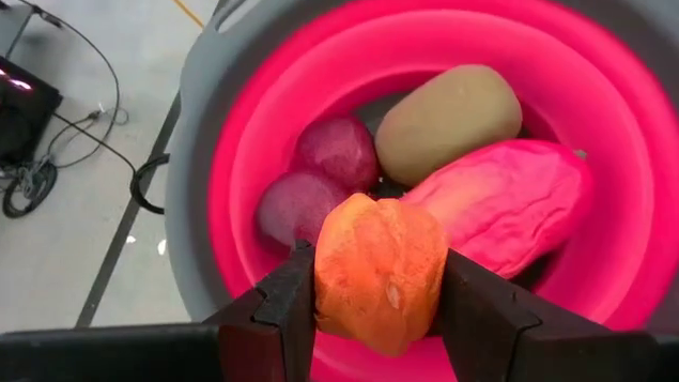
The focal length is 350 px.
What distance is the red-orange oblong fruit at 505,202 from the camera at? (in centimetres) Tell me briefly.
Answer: The red-orange oblong fruit at 505,202 has a depth from the camera of 13.1 cm.
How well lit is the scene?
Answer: Brightly lit
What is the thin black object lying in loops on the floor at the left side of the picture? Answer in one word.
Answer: Cable
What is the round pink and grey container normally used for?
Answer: It is used for holding food or other items.
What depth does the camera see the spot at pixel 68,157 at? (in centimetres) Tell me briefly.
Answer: The spot at pixel 68,157 is at a depth of 169.0 cm.
